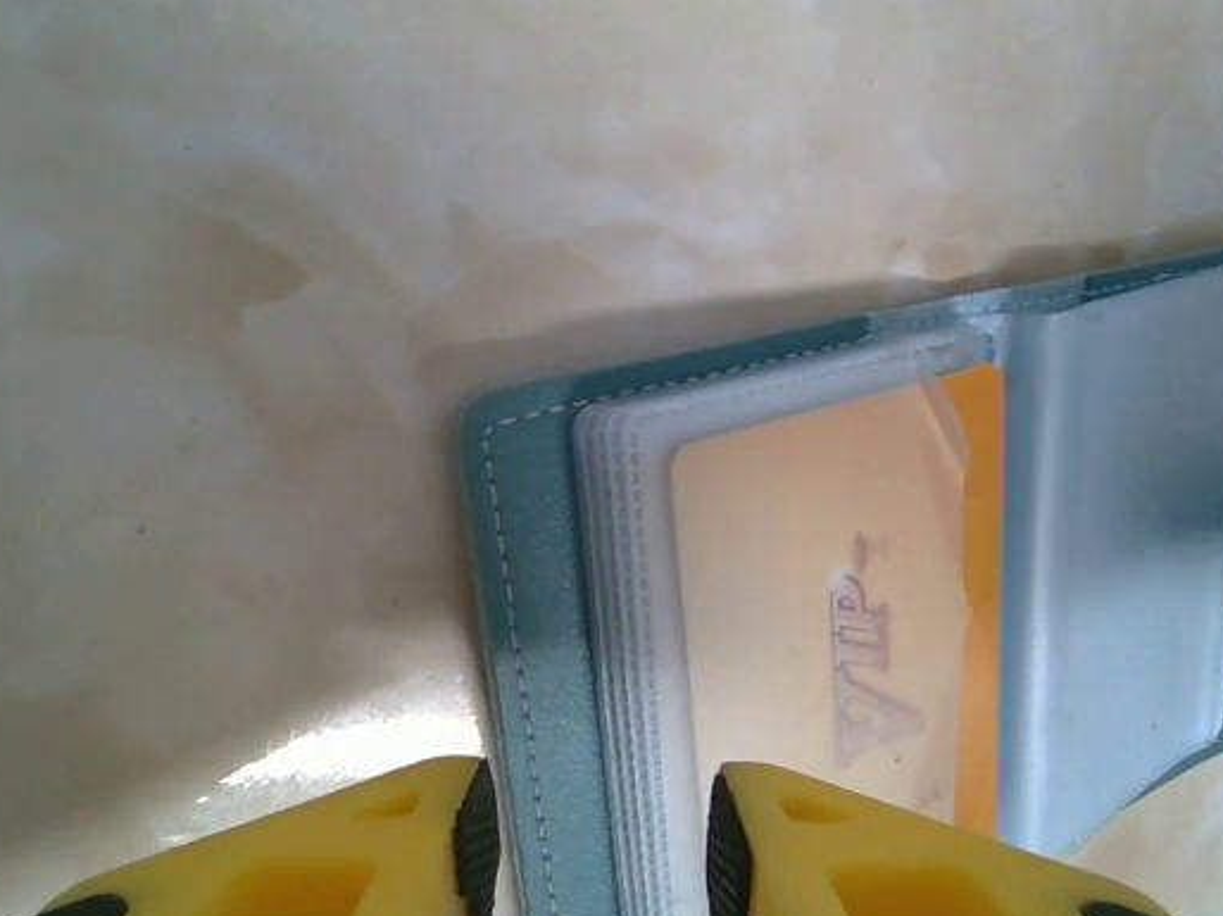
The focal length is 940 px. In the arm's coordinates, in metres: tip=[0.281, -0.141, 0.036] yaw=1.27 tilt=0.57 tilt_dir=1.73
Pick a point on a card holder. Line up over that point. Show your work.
Card holder: at (1164, 524)
Going straight down, the gripper lands at: (520, 720)
Gap right in the picture ≈ 0.117 m
Gap up in the picture ≈ 0.009 m
Picture right, in the arm's axes = (cos(yaw), sin(yaw)) = (cos(1.27), sin(1.27)) = (0.296, 0.955)
Picture up, in the arm's axes = (-sin(yaw), cos(yaw)) = (-0.955, 0.296)
Move = gap right × picture right + gap up × picture up = 0.117 × (0.296, 0.955) + 0.009 × (-0.955, 0.296) = (0.026, 0.114) m
Goal = tip + move = (0.281, -0.141) + (0.026, 0.114) = (0.307, -0.027) m
Length of the move = √(0.026² + 0.114²) = 0.117 m
Lined up to begin with (within 0.02 m)? 0.117 ≥ 0.02, so no
